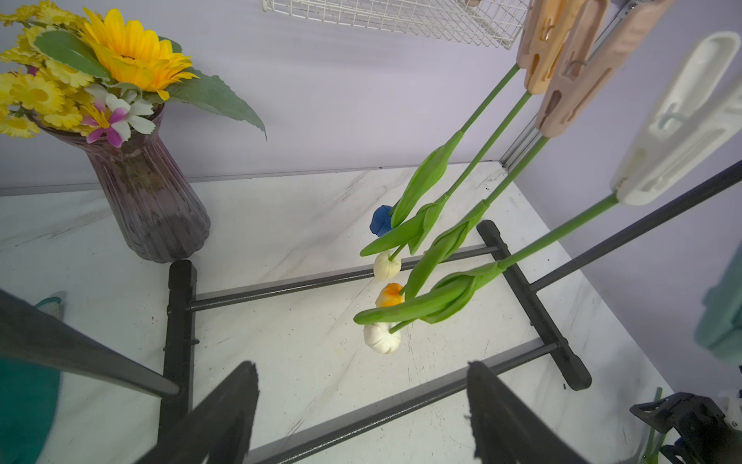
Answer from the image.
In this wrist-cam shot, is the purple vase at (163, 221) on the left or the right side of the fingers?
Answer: Left
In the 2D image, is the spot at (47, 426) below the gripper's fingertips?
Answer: Yes
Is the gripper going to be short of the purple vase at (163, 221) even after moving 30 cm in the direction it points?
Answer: No
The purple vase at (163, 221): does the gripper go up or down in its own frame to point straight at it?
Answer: Down
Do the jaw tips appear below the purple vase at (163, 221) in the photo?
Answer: Yes
